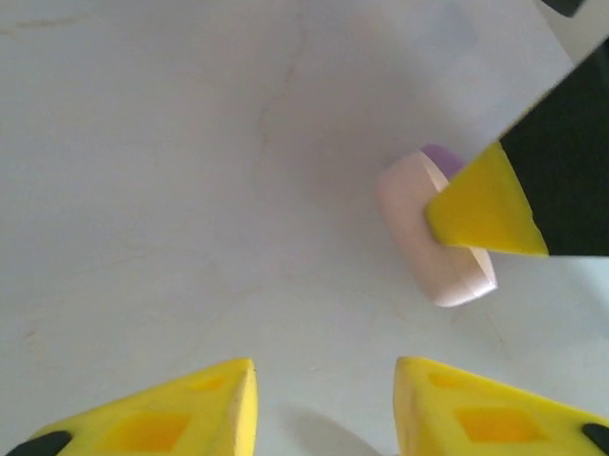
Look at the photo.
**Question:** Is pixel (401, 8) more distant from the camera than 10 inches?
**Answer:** yes

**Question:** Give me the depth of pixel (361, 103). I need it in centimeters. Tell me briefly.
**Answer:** The z-distance from the camera to pixel (361, 103) is 31.3 centimeters.

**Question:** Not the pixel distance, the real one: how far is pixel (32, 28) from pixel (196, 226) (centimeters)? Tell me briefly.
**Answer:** distance from pixel (32, 28) to pixel (196, 226) is roughly 11.7 centimeters

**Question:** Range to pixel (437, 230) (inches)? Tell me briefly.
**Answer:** From the viewpoint of this photo, pixel (437, 230) is 6.2 inches away.

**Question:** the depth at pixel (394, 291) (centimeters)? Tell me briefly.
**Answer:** From where the picture was taken, pixel (394, 291) is about 25.5 centimeters away.

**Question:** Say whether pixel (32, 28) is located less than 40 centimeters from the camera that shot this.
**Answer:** yes

